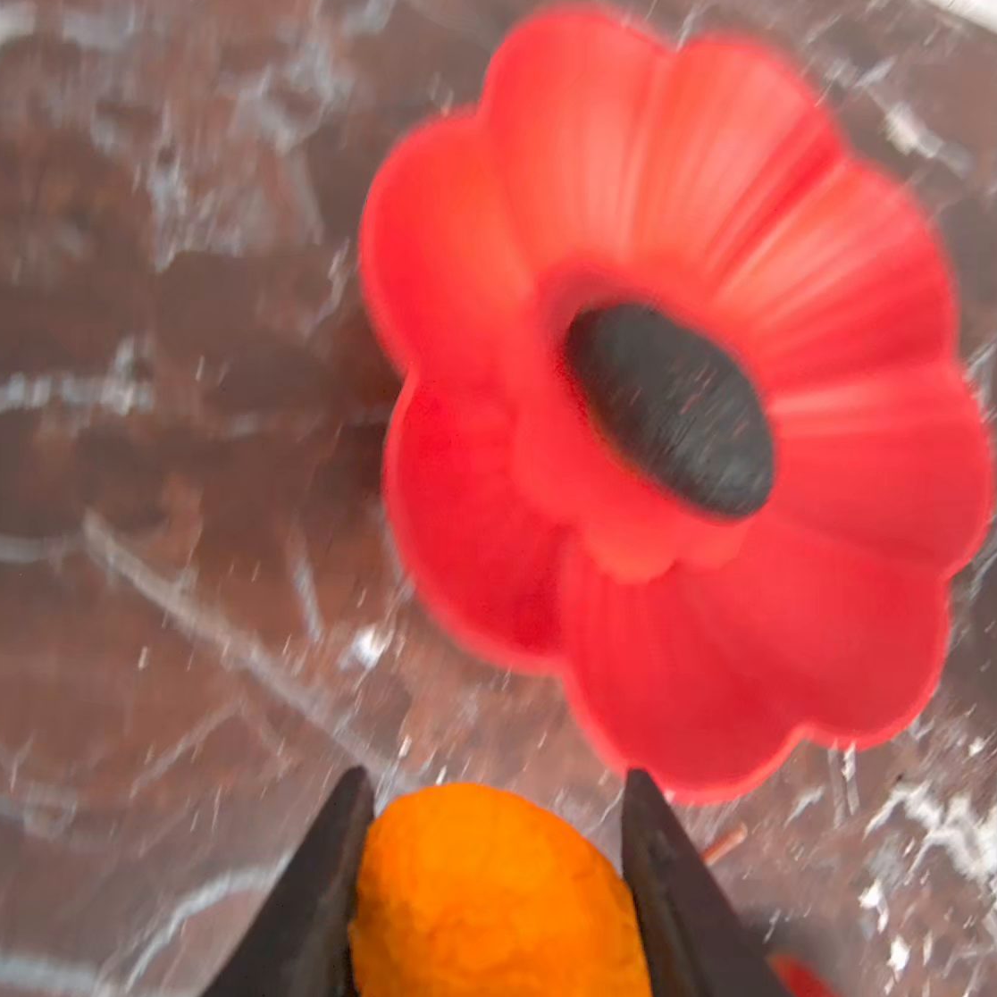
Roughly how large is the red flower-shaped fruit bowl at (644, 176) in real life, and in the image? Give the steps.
Actual size ~ 24.7 cm
Edges: (570, 8), (764, 777)
Size in the image = sqrt((764 - 570)**2 + (777 - 8)**2) = 793 px
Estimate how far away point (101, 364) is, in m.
0.189
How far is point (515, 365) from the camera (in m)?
0.234
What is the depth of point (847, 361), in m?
0.268
